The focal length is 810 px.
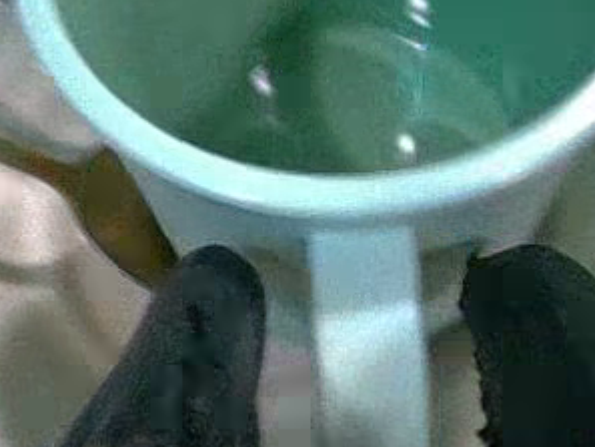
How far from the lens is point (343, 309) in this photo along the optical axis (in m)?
0.090

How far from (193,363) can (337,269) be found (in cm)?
2.3

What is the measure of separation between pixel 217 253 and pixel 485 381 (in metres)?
0.033

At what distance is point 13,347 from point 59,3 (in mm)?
84

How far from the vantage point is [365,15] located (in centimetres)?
16.0

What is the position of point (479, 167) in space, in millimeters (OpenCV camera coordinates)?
(18, -6, 82)

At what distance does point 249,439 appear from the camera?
0.073m

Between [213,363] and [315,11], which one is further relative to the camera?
[315,11]

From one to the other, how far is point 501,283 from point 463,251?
14 mm

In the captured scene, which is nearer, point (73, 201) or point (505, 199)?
point (505, 199)

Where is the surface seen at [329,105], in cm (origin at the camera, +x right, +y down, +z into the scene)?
(0.7, -2.4, 16.4)

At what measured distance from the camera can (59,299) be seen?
0.173m

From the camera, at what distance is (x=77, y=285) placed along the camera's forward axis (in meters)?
0.176

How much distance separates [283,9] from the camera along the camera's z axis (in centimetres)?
15.6

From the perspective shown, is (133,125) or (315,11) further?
(315,11)

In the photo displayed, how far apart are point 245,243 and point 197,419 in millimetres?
35

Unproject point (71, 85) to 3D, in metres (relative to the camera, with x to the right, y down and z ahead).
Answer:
(-0.026, -0.016, 0.092)

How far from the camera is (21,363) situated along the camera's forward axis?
0.525 feet

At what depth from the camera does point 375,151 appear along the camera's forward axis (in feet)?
0.530

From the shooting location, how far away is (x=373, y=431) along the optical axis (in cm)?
8.8
